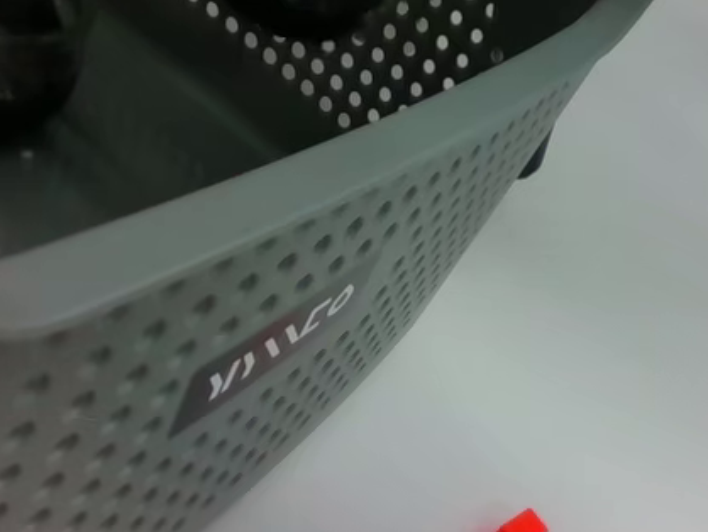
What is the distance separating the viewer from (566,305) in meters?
0.438

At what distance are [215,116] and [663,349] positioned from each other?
0.704 feet

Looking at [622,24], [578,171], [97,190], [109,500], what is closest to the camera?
[109,500]

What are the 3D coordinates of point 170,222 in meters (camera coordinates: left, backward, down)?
(0.023, -0.130, -0.005)

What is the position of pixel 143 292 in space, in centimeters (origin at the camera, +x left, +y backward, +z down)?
(2.5, -12.3, 0.3)

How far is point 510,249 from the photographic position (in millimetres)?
451

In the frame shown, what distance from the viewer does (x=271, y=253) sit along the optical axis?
166 mm

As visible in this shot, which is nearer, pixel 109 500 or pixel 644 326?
pixel 109 500

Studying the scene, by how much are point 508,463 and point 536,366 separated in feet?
0.183

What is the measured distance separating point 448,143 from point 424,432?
0.190 meters

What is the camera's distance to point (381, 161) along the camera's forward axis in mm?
161

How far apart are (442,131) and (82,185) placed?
0.715 ft

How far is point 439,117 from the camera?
179 millimetres

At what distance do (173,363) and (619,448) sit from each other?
259mm

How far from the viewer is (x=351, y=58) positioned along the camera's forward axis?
15.22 inches

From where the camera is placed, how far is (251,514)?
0.298m

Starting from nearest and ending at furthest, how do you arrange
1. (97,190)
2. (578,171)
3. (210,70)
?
(97,190) → (210,70) → (578,171)

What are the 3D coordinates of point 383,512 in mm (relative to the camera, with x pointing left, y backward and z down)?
(-9, -318, 76)

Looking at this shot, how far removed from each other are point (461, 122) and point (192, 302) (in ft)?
0.192

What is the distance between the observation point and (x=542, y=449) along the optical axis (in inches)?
14.45

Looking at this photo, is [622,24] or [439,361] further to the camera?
[439,361]

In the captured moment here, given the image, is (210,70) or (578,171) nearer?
(210,70)

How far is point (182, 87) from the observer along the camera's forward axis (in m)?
0.426
